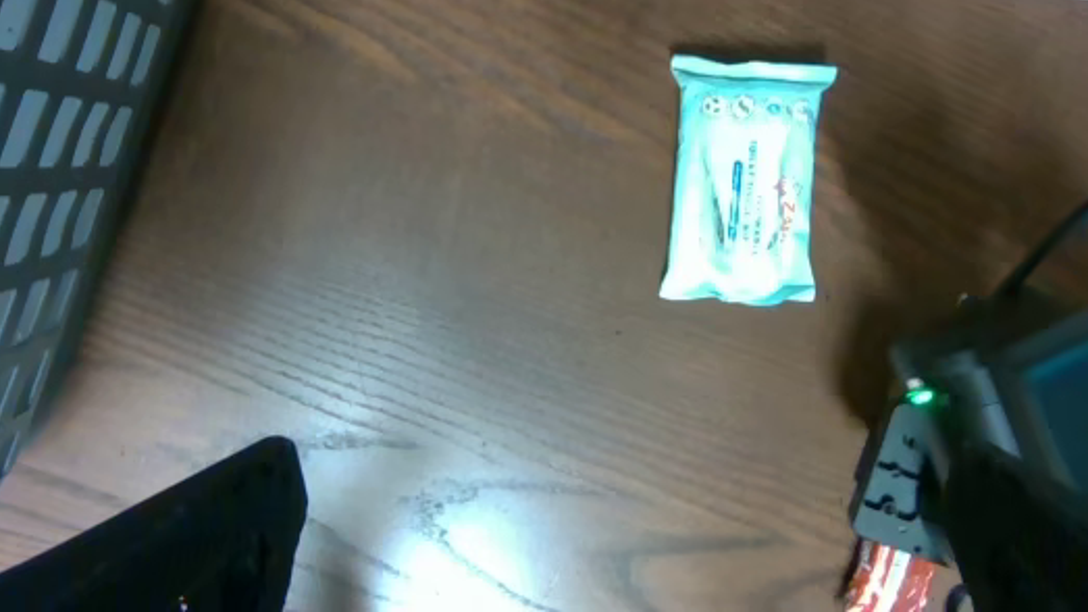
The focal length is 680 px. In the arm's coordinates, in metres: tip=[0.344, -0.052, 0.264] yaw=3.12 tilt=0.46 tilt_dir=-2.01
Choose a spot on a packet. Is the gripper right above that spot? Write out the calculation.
Packet: at (737, 259)
Where the gripper would land: (516, 280)
Gap right in the image ≈ 0.115 m
Gap up in the image ≈ 0.013 m
Image right, in the arm's axes = (cos(yaw), sin(yaw)) = (cos(3.12), sin(3.12)) = (-1.000, 0.022)
Image up, in the arm's axes = (-sin(yaw), cos(yaw)) = (-0.022, -1.000)
Move = gap right × image right + gap up × image up = 0.115 × (-1.000, 0.022) + 0.013 × (-0.022, -1.000) = (-0.115, -0.010) m
Target = tip + move = (0.344, -0.052) + (-0.115, -0.010) = (0.229, -0.062) m
Length of the move = √((-0.115)² + (-0.010)²) = 0.115 m
Lined up (within 0.02 m)? 0.115 ≥ 0.02, so no
